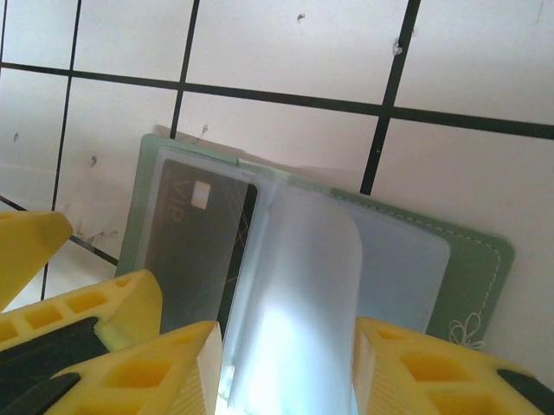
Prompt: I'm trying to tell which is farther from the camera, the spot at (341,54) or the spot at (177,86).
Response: The spot at (177,86)

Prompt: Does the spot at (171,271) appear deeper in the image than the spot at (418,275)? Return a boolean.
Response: True

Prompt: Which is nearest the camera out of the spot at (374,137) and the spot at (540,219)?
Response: The spot at (540,219)

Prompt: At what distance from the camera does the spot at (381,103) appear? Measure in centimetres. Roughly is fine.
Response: Around 12 centimeters

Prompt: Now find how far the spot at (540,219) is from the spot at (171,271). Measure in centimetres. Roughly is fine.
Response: Around 14 centimeters

